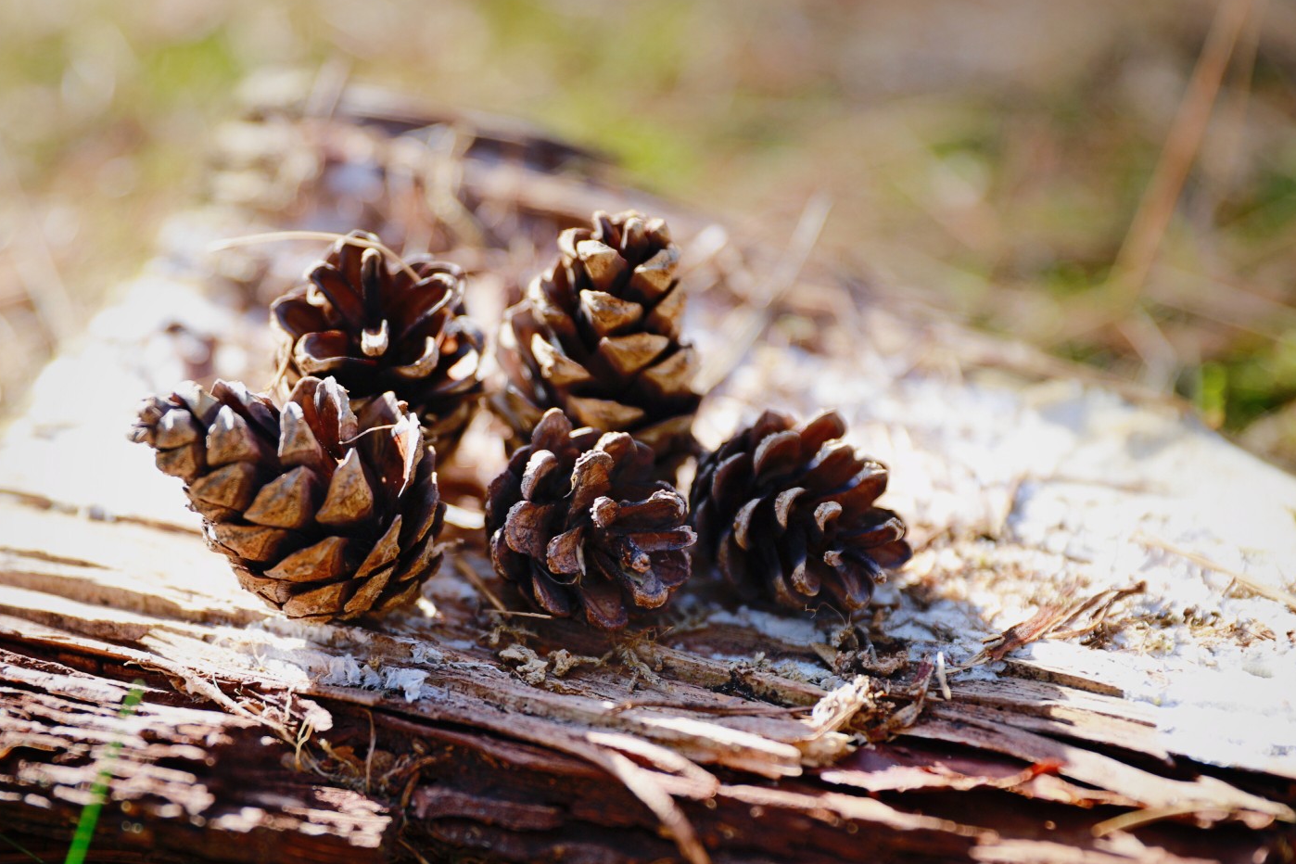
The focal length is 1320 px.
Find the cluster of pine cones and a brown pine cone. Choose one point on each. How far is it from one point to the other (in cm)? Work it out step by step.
Cluster of pine cones: pixel (565, 424), depth ≈ 18.5 cm
Brown pine cone: pixel (303, 492), depth ≈ 17.1 cm
Gap across the image ≈ 3.5 cm
Depth gap = 18.5 − 17.1 = 1.4 cm
Total distance = √(gap across the image² + depth gap²) = √(3.5² + 1.4²) = 3.8 cm
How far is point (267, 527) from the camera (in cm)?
17.3
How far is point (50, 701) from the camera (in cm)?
17.8
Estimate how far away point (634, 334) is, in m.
0.196
